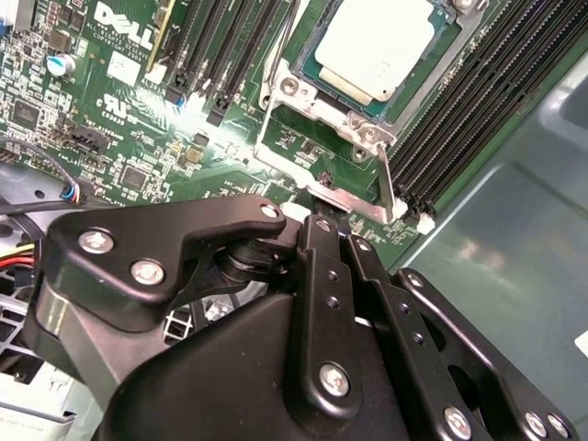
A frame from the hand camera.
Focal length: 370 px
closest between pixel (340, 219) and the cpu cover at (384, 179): pixel (340, 219)
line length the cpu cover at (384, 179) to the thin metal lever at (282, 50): 81 mm
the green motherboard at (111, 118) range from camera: 183 mm
